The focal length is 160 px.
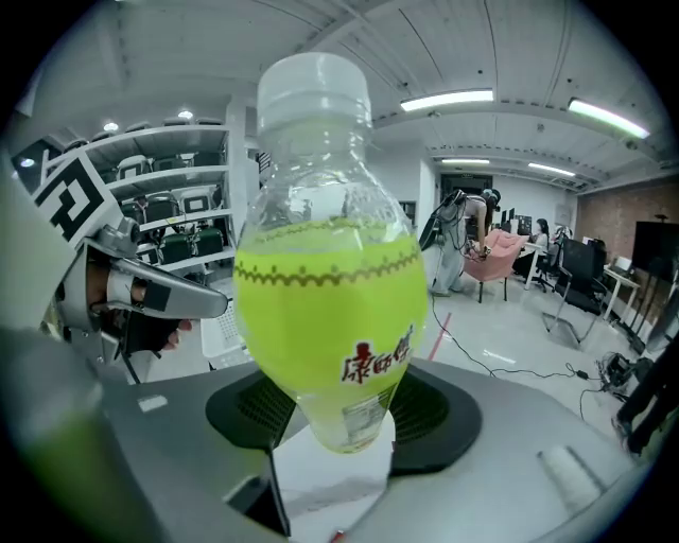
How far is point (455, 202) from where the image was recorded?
1.36m

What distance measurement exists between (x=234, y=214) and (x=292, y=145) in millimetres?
2102

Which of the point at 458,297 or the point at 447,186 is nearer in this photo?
the point at 458,297

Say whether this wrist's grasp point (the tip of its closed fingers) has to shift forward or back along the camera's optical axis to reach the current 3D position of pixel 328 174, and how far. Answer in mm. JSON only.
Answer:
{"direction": "back", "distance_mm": 63}

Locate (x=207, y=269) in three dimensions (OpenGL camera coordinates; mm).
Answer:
(-1843, 94, -1871)

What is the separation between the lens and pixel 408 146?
318.6 cm

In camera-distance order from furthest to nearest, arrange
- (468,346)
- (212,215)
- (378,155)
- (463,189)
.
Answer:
(463,189) → (378,155) → (212,215) → (468,346)

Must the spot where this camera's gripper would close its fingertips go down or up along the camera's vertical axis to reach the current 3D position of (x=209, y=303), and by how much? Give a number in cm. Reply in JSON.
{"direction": "up", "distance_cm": 2.8}

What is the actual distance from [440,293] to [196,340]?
8.583 ft

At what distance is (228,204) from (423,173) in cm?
427.3

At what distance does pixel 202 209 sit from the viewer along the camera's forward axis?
1.17 metres

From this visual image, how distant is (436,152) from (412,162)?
1.03m

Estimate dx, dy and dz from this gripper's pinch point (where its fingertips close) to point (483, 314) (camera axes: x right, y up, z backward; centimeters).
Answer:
(151.3, -34.4, -122.0)

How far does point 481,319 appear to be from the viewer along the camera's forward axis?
1260 mm

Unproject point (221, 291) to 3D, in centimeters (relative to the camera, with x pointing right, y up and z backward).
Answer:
(-132.2, -16.2, -155.6)

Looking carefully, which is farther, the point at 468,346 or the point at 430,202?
the point at 430,202

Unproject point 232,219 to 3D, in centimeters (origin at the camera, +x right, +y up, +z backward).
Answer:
(-124.7, 67.6, -161.9)

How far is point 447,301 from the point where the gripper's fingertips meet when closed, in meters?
1.97

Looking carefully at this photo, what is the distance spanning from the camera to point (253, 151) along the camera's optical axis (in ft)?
17.95

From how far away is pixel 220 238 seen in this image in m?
1.36

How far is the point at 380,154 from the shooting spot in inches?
145.20

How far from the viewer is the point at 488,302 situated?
1510mm

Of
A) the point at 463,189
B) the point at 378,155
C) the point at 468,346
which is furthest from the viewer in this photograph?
the point at 463,189

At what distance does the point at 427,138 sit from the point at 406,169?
92.5 centimetres

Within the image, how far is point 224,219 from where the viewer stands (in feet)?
5.61

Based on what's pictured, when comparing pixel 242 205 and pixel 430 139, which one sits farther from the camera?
pixel 430 139

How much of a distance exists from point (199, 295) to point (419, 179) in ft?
14.68
